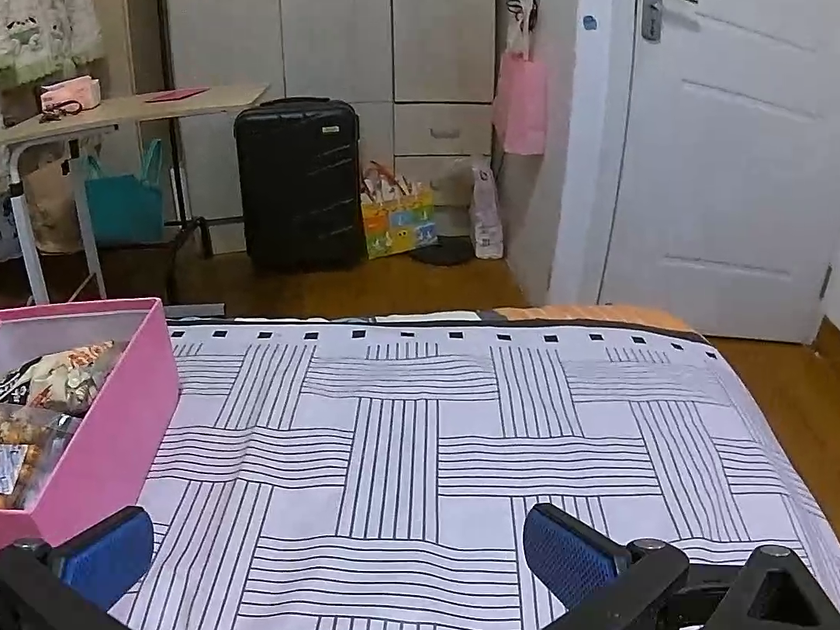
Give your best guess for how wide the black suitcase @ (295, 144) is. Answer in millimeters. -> Close to 340 mm.
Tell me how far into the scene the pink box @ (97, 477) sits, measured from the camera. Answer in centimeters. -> About 38.8 cm.
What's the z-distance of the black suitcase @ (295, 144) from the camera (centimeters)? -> Close to 151.5 cm.
